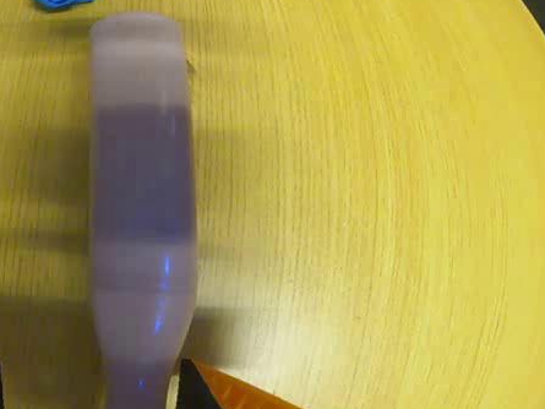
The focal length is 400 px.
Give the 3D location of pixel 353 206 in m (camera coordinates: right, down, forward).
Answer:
(0.041, 0.001, 0.195)

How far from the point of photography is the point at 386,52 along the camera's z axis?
0.743 feet

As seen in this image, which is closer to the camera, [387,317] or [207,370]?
[207,370]

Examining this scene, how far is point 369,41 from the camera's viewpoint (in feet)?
0.736

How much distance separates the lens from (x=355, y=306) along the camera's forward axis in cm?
18.7

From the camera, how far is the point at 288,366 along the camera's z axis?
172mm

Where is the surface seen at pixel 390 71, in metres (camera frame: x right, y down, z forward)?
(0.080, -0.086, 0.223)

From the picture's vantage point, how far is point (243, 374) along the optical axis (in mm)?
165

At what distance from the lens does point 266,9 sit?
0.206m

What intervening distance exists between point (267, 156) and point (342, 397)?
0.138 meters

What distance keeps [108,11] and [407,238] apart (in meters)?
0.206

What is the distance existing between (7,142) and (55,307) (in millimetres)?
92

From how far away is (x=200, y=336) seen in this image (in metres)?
0.161

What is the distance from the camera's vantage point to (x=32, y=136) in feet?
0.502

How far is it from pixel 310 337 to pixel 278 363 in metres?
0.020

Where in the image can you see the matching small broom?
(139, 172)

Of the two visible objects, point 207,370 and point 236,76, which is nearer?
point 207,370
